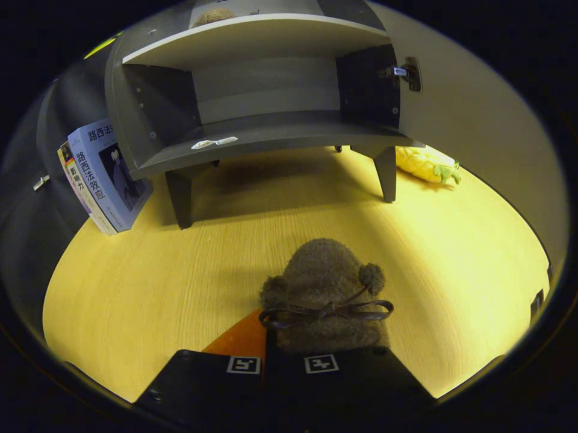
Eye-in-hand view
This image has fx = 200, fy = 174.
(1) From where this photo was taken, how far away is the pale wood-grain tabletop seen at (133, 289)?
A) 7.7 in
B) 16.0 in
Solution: A
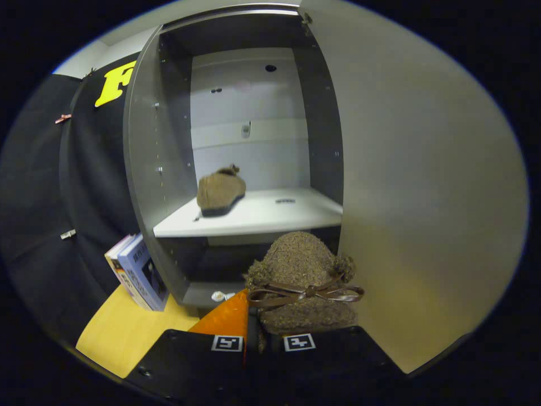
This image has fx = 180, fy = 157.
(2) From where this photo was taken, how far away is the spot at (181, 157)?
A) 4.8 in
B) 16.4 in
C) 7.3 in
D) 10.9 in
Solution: B
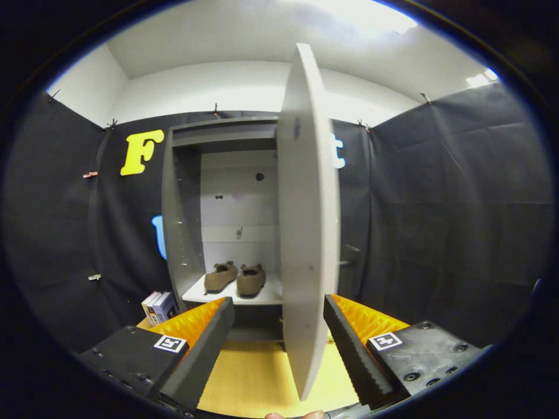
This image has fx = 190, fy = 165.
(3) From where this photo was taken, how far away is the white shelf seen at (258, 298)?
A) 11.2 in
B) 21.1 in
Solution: B
